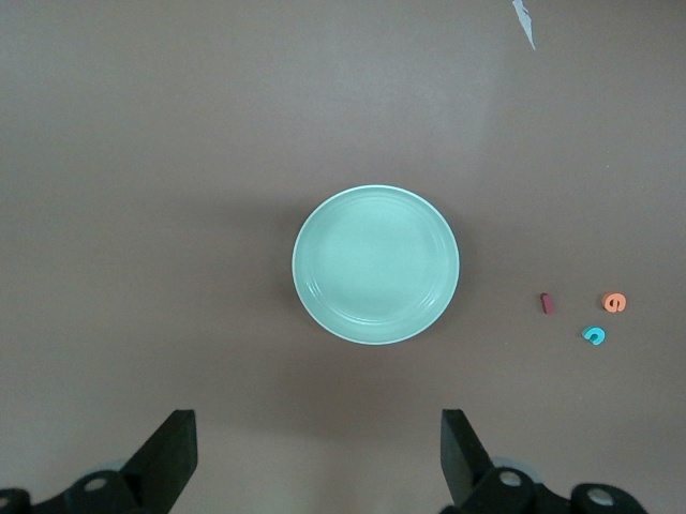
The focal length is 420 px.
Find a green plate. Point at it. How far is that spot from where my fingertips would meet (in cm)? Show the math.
Where the fingertips would meet: pixel (320, 418), depth ~ 16.4 cm
Green plate: pixel (377, 257), depth ~ 51.0 cm
Ahead = object depth - fingertip depth = 51.0 - 16.4 = 34.6 cm
Right of the fingertips ~ 4.9 cm
Down from the fingertips ~ -6.7 cm
Distance = sqrt(ahead**2 + right**2 + down**2) = sqrt(34.6**2 + 4.9**2 + (-6.7)**2) = 35.6 cm
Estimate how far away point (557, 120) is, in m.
0.466
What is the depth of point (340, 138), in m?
0.480
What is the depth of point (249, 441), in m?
0.598
